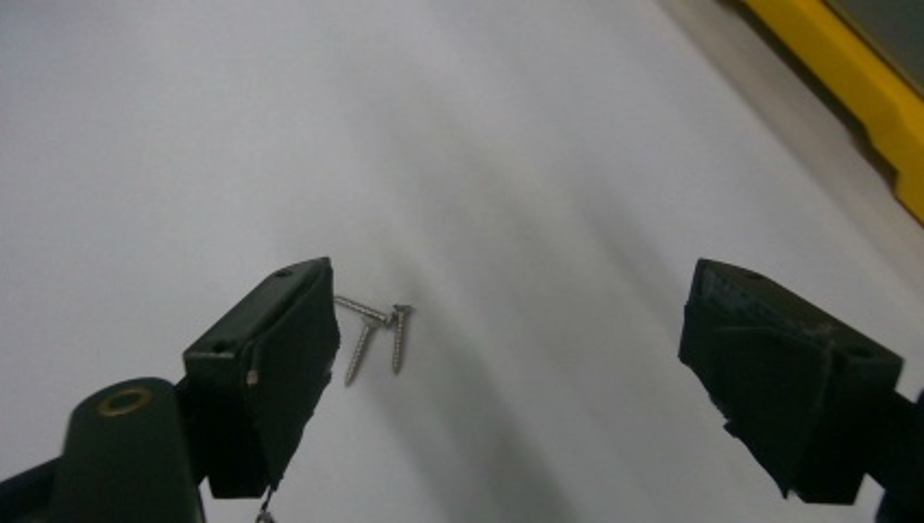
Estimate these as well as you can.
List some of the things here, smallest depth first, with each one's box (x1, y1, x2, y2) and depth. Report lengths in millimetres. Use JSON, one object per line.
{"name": "silver metal screw", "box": [344, 316, 384, 386], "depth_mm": 172}
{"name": "silver metal screw", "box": [392, 305, 412, 375], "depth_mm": 174}
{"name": "yellow plastic case", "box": [743, 0, 924, 222], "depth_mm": 194}

